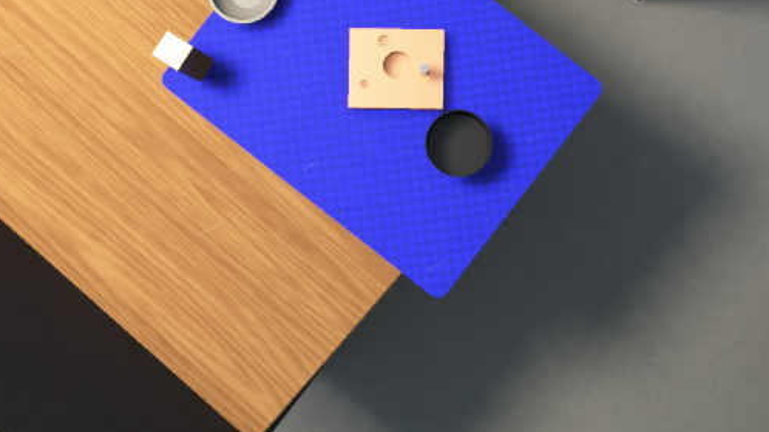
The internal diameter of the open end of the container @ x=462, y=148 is 4 inches.
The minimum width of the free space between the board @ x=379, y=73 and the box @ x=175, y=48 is 8 inches.
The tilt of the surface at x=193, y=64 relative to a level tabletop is 90 degrees.
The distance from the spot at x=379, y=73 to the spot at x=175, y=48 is 11 inches.
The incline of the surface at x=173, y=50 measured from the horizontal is 0 degrees.
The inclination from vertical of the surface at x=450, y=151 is 90 degrees.
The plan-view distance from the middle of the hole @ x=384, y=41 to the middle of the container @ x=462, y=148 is 7 inches.
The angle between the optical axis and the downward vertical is 4 degrees.
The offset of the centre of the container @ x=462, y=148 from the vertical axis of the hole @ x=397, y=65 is 6 inches.
